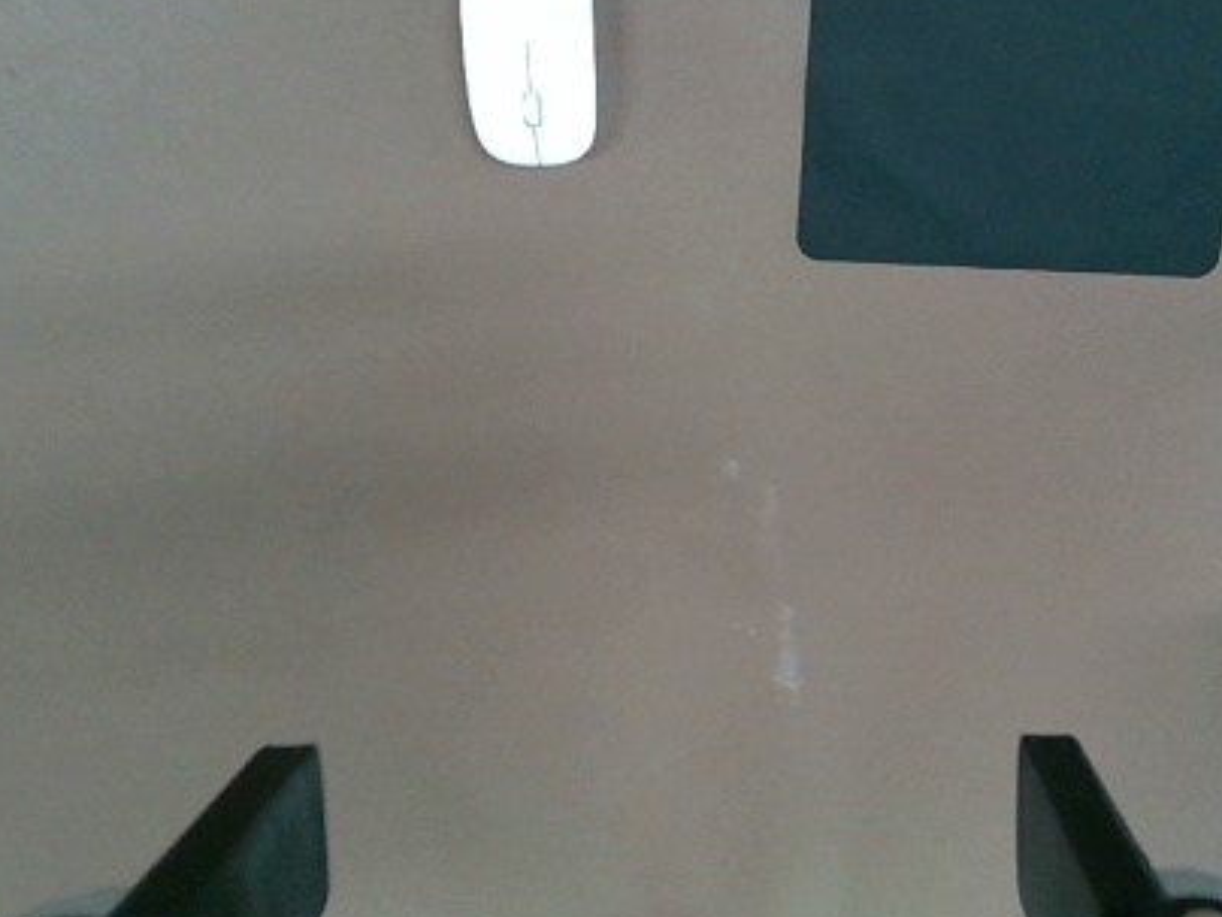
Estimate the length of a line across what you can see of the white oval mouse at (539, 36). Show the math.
Actual span ≈ 5.7 cm
Opposite edges: (465, 40), (594, 34)
Span in pixels = √((594 - 465)² + (40 - 34)²) = 129 px
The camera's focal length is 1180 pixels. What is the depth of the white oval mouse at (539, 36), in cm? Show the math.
Distance = focal length × actual span / span in pixels = 1180 × 5.7 / 129 = 52.1 cm
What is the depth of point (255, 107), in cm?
53.9
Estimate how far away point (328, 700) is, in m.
0.62
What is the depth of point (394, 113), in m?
0.54
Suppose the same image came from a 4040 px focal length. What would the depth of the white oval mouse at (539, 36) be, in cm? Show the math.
Distance = focal length × actual span / span in pixels = 4040 × 5.7 / 129 = 178.5 cm
